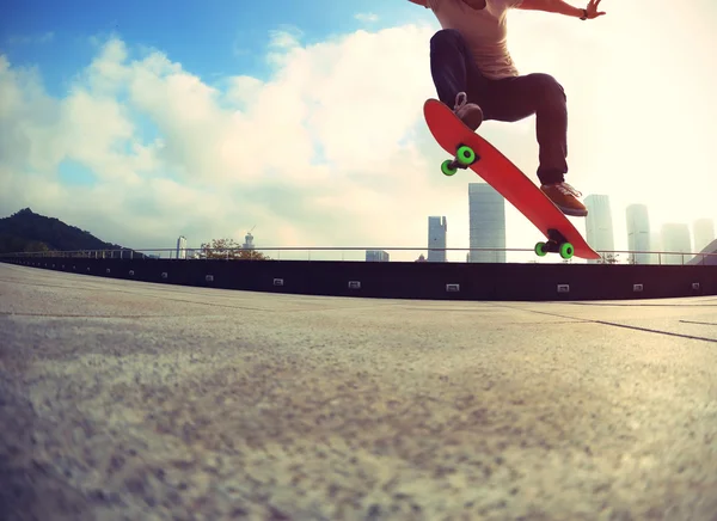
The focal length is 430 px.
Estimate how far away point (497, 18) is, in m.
1.45
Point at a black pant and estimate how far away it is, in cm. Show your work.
Pixel: (504, 98)
Opposite edges: (430, 43), (567, 145)
Span in the image = √((567 - 430)² + (145 - 43)²) = 171 px
Physical span ≈ 56.8 cm
Depth = focal length · physical span / span in the image = 430 · 56.8 / 171 = 142.8 cm
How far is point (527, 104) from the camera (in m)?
1.45
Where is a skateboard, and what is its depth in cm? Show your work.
Pixel: (504, 182)
Opposite edges: (423, 105), (598, 258)
Span in the image = √((598 - 423)² + (258 - 105)²) = 232 px
Physical span ≈ 78.9 cm
Depth = focal length · physical span / span in the image = 430 · 78.9 / 232 = 146.2 cm
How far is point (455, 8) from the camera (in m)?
1.39
